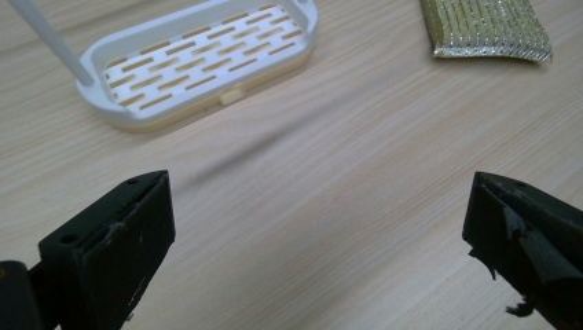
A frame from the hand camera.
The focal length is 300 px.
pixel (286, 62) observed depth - 8.3in
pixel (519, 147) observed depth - 8.1in
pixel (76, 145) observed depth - 7.6in
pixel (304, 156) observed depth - 7.8in
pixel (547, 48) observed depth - 9.0in
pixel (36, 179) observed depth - 7.3in
